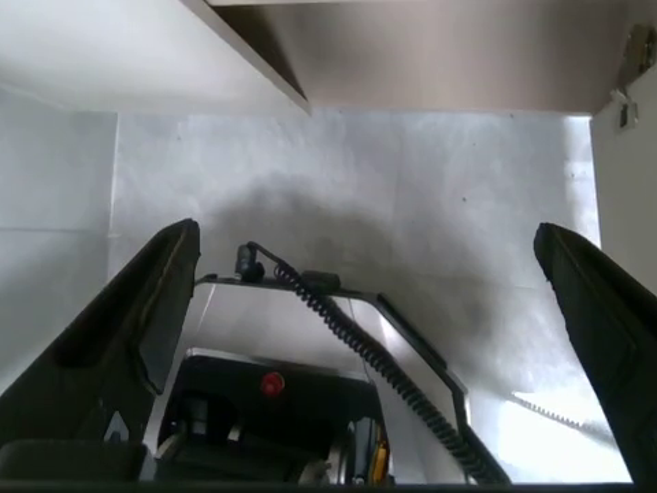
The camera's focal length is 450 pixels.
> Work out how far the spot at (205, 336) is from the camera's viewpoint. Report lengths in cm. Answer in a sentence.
The camera is separated from the spot at (205, 336) by 60.3 cm.
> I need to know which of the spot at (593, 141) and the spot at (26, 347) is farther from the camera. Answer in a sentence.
Measured from the camera, the farther of the spot at (593, 141) and the spot at (26, 347) is the spot at (26, 347).
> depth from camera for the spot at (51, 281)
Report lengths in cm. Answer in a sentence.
The camera depth at the spot at (51, 281) is 84.1 cm.
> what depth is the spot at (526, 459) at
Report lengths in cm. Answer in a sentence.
The picture puts the spot at (526, 459) at a depth of 73.2 cm.
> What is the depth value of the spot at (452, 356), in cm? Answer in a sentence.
The camera is separated from the spot at (452, 356) by 75.9 cm.
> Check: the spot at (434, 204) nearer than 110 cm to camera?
Yep.
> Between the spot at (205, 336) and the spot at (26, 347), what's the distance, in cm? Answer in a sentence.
Between the spot at (205, 336) and the spot at (26, 347), the distance is 44.5 cm.
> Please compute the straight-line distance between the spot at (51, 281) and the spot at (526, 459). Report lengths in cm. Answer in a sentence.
The vector from the spot at (51, 281) to the spot at (526, 459) has a length of 89.2 cm.
